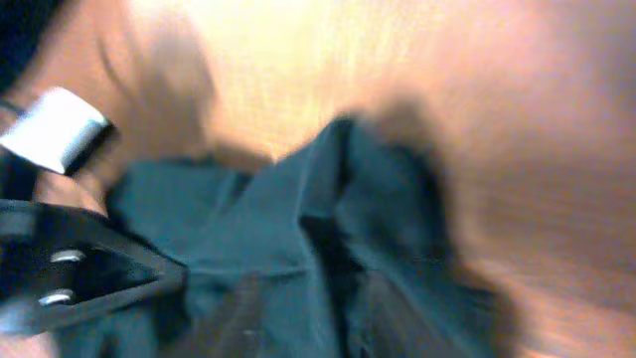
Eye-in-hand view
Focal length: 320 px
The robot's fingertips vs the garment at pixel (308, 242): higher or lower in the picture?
lower
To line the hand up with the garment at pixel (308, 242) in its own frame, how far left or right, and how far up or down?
0.004 m left, 0.037 m down
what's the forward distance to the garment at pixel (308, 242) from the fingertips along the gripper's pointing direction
0.078 m
